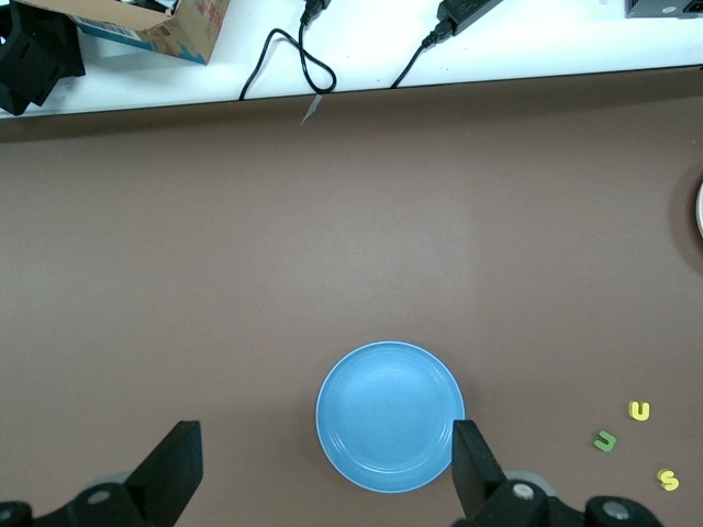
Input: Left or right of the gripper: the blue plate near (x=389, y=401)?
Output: right
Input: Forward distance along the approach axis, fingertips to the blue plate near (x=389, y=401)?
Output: 0.409 m
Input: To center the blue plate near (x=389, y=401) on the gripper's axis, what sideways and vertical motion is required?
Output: 0.057 m to the right / 0.157 m down
